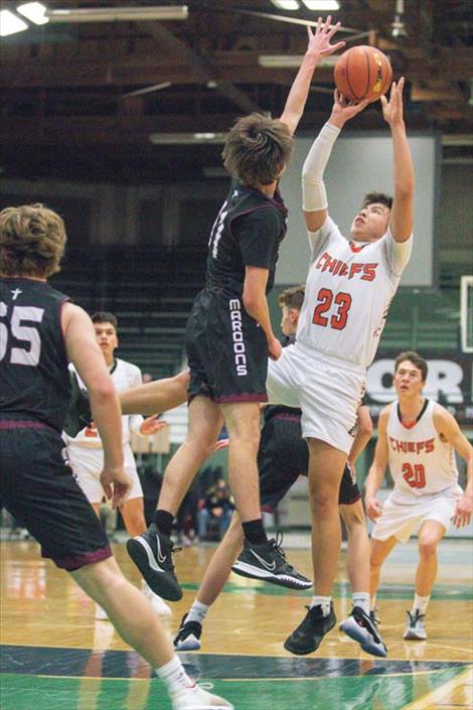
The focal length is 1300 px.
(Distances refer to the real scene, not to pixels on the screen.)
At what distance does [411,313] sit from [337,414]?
14.9 meters

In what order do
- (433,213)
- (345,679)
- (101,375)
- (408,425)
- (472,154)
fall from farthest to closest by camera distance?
(472,154), (433,213), (408,425), (345,679), (101,375)

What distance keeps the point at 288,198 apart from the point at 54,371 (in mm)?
13330

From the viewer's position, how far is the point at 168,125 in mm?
22547

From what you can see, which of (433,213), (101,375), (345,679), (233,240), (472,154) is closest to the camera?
(101,375)

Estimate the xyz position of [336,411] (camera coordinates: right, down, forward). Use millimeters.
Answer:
(483, 272, 6293)

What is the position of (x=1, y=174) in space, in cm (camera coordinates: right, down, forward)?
(-495, -379, 2748)

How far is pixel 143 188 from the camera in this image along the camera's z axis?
2752cm

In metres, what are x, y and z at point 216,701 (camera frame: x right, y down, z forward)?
(-0.08, 1.33, 5.00)

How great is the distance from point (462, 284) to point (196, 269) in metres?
8.01

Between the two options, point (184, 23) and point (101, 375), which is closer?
point (101, 375)

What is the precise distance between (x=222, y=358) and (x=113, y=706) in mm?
1800

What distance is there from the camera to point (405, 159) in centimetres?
611

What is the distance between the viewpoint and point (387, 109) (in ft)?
20.0

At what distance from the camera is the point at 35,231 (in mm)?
4875

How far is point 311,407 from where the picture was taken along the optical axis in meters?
6.33

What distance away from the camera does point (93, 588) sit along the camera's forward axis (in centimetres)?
486

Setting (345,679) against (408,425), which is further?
(408,425)

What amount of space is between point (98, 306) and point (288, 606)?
629 inches

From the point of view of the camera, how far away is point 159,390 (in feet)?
20.8

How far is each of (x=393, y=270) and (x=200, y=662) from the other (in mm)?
2755

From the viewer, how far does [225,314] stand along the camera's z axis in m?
5.93

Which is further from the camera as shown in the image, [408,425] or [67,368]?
[408,425]
